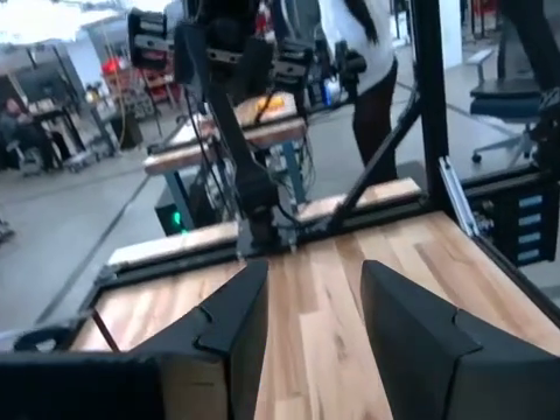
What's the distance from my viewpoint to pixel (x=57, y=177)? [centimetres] 538.7 cm
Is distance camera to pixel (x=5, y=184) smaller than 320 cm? no
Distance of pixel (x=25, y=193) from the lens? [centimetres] 510.9 cm
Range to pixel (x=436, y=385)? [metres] 0.065 m
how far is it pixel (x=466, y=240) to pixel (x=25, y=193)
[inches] 229.4 in
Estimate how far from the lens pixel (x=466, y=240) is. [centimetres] 67.3 cm
